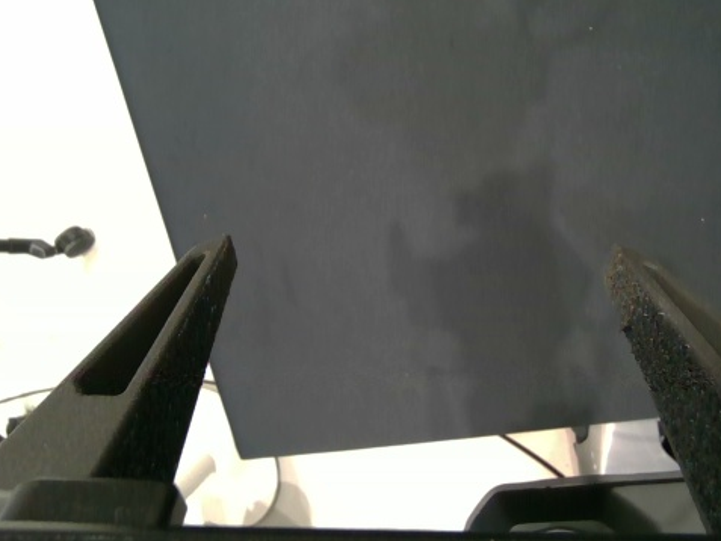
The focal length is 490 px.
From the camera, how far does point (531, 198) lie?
12.38 inches

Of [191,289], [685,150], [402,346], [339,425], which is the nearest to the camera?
[191,289]

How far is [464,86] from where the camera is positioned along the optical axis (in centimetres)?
31.1

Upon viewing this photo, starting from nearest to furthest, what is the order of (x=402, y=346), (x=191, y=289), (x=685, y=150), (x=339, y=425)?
(x=191, y=289), (x=685, y=150), (x=402, y=346), (x=339, y=425)

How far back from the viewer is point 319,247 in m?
0.361

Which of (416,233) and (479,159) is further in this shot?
(416,233)

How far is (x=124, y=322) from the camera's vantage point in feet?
0.294

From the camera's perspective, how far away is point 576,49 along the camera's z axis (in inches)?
11.37

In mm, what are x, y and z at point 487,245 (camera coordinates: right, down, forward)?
(86, -17, 329)

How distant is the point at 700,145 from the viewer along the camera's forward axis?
281 millimetres

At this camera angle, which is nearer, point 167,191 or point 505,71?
point 505,71

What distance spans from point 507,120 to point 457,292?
0.119 m

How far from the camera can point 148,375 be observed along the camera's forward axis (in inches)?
3.12

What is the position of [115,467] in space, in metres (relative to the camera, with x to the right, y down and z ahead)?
(-0.034, 0.028, 0.070)

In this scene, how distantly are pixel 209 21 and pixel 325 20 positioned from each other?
8.6 cm

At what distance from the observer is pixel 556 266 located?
319 millimetres

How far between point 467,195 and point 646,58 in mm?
130

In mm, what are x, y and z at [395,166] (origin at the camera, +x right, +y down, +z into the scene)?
(24, -70, 334)

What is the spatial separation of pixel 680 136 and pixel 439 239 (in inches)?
6.23

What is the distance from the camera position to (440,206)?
331mm

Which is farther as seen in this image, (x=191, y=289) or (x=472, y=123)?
(x=472, y=123)

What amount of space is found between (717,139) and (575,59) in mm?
96

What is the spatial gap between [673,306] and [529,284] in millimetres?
235
